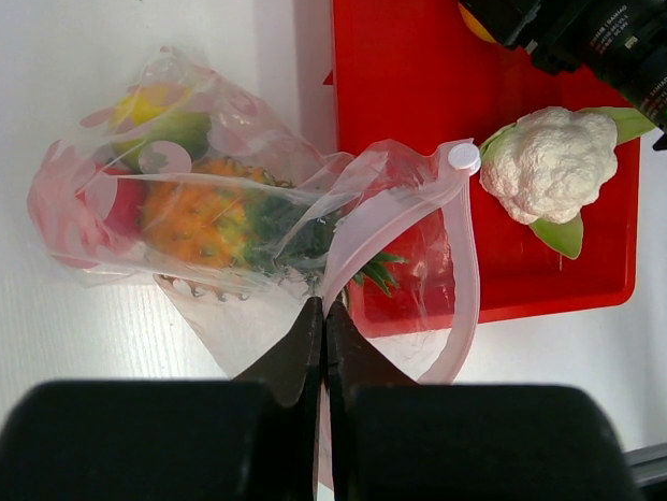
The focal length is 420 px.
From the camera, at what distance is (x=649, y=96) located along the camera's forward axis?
29.0cm

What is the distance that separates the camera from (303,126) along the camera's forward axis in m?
0.391

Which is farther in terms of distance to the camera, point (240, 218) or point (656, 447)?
point (656, 447)

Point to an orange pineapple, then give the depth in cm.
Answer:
(198, 222), 30.6 cm

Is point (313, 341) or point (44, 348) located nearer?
point (313, 341)

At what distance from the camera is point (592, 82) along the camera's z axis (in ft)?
1.387

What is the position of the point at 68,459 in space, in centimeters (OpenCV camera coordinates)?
(-1.9, 1.5, 3.0)

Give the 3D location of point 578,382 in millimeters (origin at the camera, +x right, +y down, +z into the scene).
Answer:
(295, 159, 498)

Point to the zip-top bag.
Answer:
[219, 262]

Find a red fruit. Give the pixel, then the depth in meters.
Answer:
(120, 204), 0.310 meters

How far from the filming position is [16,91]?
333 mm

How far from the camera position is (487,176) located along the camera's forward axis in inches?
16.25

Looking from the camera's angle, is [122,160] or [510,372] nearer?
[122,160]

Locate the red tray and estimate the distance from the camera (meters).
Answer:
(406, 68), 0.407 meters

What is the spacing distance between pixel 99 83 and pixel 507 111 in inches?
15.26

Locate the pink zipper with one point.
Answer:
(464, 273)

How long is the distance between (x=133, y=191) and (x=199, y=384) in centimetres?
31.4

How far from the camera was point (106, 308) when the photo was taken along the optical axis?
0.363m

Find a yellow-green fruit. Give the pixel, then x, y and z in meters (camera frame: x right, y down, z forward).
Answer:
(167, 114), at (-0.142, -0.116, 0.357)

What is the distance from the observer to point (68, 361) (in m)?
0.359

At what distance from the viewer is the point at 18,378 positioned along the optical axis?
35.1cm

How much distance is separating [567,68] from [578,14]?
58 mm

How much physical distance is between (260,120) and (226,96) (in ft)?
0.116
